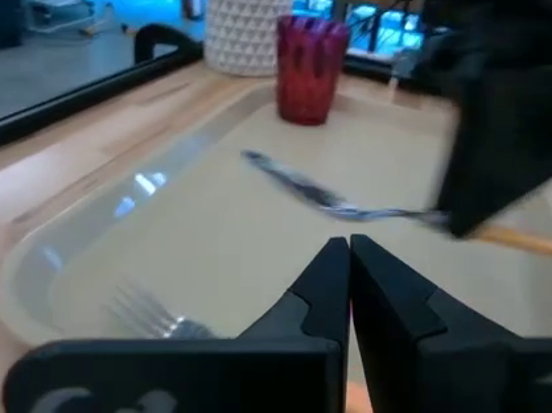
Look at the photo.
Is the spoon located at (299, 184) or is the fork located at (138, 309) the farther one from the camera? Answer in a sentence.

Given the spoon located at (299, 184) and the fork located at (138, 309), the farther one from the lens is the spoon.

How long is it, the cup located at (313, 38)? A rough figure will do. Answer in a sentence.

The estimated length of the cup located at (313, 38) is 128 mm.

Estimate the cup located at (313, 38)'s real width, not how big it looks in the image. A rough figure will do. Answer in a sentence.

A gripper closing on the cup located at (313, 38) needs an opening of about 71 mm.

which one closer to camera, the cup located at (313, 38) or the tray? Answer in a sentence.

Between the cup located at (313, 38) and the tray, the one more in the foreground is the tray.

